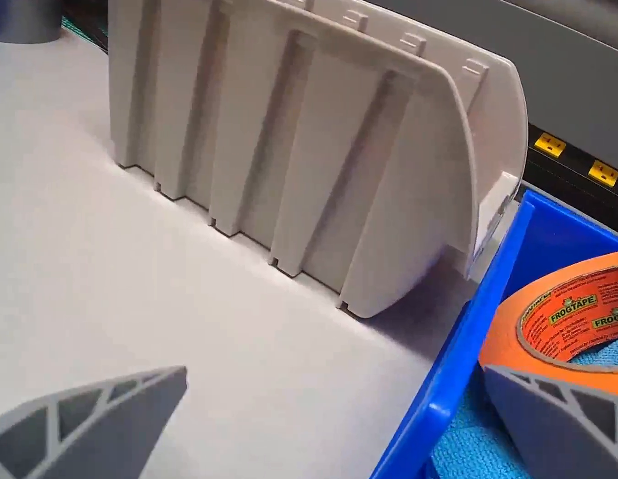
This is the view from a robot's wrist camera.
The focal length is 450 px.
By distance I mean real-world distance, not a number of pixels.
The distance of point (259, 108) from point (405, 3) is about 0.28 metres.
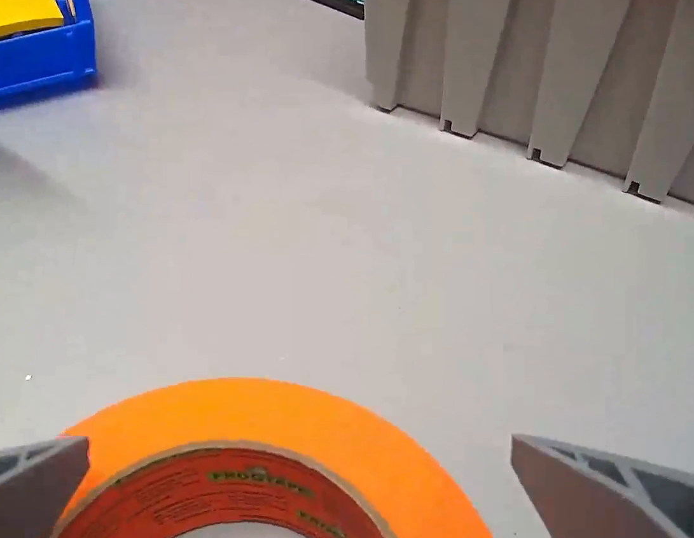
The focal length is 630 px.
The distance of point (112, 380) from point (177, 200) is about 0.10 metres.
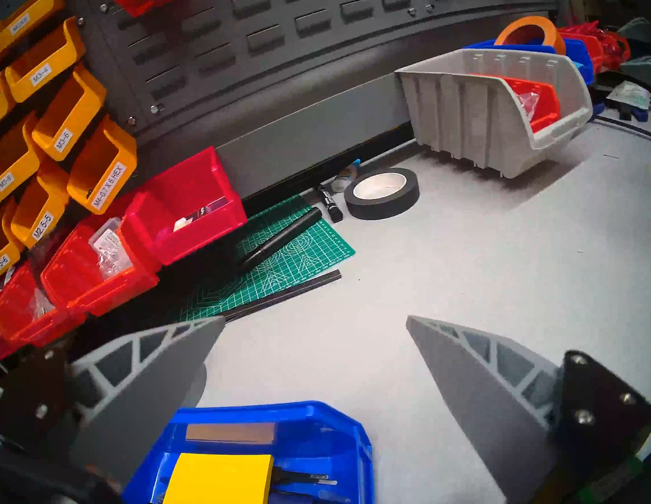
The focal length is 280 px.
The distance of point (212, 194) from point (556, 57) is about 0.49 metres.
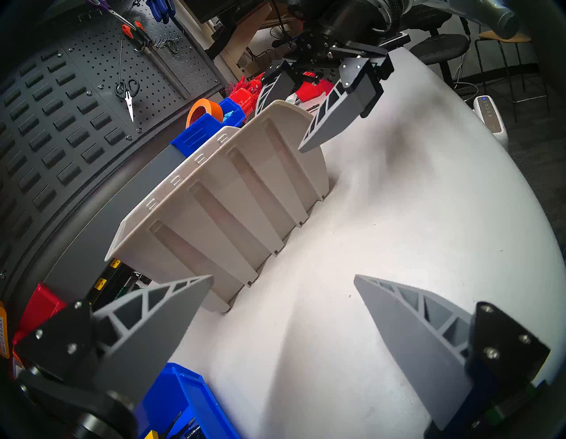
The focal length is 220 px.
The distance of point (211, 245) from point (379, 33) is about 0.26 metres.
